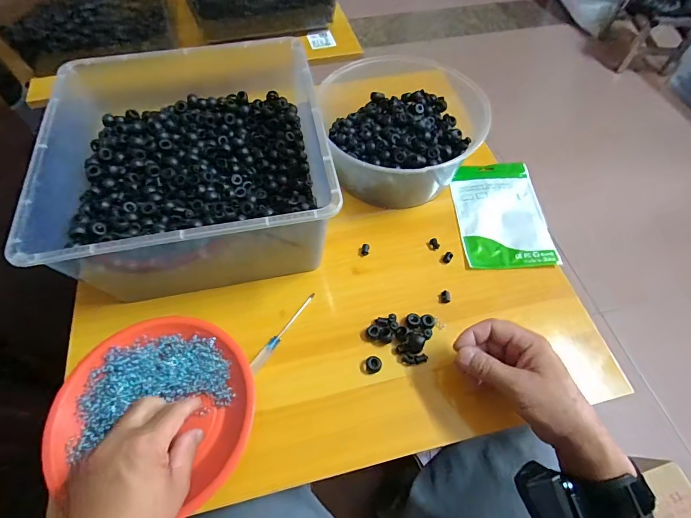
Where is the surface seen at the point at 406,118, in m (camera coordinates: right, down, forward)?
(0.083, -0.193, 0.524)

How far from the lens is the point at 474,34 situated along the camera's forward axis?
1590mm

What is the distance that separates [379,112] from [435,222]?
0.601 feet

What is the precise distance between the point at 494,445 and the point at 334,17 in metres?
0.78

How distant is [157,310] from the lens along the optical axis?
0.46 metres

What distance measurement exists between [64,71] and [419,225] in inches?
18.56

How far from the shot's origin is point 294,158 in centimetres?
51.3

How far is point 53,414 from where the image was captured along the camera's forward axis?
0.38 m

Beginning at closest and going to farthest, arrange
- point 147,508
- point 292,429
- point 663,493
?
1. point 147,508
2. point 292,429
3. point 663,493

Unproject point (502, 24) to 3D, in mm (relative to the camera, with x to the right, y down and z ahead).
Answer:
(629, -940, 1536)

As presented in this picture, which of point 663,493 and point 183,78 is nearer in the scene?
point 183,78

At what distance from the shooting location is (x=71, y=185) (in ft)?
1.40

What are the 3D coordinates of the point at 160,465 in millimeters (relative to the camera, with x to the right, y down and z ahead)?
(-146, 163, 303)

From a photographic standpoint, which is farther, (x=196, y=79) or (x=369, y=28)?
(x=369, y=28)

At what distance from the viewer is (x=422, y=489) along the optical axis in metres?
0.52

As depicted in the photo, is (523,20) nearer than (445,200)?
No

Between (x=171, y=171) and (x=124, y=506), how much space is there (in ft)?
1.17

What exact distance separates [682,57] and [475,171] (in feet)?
4.01

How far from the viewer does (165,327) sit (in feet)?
1.41

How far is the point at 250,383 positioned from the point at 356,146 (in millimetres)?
329

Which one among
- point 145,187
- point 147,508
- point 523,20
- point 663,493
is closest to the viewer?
point 147,508

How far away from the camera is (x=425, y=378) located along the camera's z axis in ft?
1.38

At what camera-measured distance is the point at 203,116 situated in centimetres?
51.4
